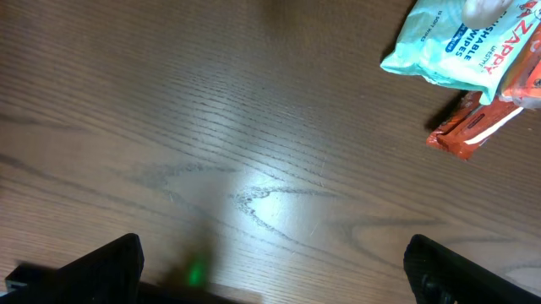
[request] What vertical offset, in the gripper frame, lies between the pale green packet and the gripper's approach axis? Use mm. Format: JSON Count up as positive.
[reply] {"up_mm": 49}
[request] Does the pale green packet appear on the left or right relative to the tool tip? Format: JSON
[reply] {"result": "right"}
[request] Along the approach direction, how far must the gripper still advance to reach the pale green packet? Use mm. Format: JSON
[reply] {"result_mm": 123}
